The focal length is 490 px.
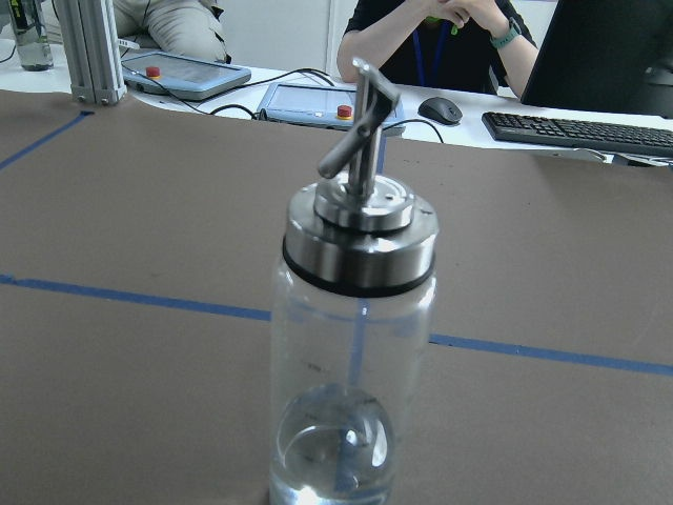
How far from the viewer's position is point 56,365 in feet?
0.995

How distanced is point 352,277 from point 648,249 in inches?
18.25

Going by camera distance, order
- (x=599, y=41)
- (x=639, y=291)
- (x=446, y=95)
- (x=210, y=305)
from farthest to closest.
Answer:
(x=446, y=95), (x=599, y=41), (x=639, y=291), (x=210, y=305)

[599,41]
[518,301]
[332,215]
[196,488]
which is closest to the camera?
[332,215]

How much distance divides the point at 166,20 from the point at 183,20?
0.225 feet

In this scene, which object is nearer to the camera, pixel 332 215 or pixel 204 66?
pixel 332 215

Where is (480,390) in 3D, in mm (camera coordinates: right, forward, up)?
(93, 318, -92)

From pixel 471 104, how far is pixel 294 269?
1.170m

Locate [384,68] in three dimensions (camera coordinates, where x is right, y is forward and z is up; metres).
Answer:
(0.127, 1.327, 0.497)

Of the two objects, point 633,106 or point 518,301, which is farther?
point 633,106

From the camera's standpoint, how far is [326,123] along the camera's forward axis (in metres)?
0.929

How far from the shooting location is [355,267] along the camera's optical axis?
0.473 ft

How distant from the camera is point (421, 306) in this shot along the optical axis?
0.160 meters

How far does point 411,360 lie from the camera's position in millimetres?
173

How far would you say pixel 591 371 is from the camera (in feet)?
1.119

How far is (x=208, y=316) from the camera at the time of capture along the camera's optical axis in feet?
1.161

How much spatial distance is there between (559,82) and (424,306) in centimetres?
70.8

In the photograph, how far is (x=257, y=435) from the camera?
27.6 cm

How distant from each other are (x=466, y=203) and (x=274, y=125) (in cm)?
30.0

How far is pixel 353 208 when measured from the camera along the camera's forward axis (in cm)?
14.6

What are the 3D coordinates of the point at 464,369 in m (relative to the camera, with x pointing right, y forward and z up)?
(0.086, 0.332, -0.081)

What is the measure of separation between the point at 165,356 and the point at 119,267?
0.111 metres

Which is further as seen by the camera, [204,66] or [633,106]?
[204,66]
